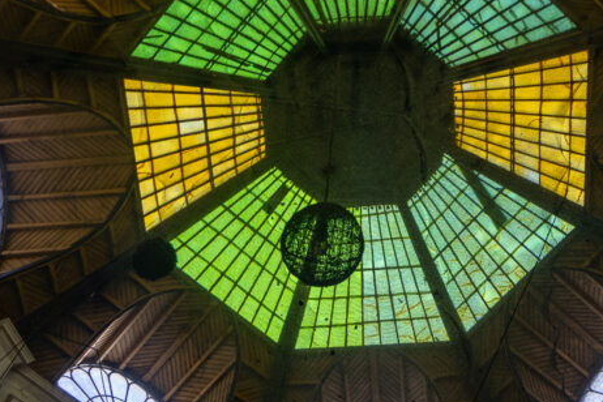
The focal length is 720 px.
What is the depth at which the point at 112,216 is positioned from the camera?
18417 millimetres

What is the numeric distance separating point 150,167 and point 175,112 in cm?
158

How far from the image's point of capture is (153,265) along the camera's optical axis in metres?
15.2

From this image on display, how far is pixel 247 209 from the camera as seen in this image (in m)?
21.2

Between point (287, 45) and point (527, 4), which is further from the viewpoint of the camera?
point (287, 45)

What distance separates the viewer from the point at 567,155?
18224mm

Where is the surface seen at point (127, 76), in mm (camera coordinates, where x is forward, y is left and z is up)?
(17303, 4104, 2964)

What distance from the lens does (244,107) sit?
2089 cm

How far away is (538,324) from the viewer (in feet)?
62.8

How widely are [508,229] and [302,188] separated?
251 inches

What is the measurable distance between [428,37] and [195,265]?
9.18 m

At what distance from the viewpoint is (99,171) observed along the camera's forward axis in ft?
61.3

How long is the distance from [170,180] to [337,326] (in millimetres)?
6341

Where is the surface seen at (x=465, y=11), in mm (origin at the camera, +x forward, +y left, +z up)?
(18519, -4335, 5031)

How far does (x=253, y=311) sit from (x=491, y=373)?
679 centimetres

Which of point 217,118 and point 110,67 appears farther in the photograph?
point 217,118

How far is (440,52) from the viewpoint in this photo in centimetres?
2038

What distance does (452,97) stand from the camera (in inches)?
811

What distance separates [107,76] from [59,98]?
128cm

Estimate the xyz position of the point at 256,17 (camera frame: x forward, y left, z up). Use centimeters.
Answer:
(1905, 119, 488)
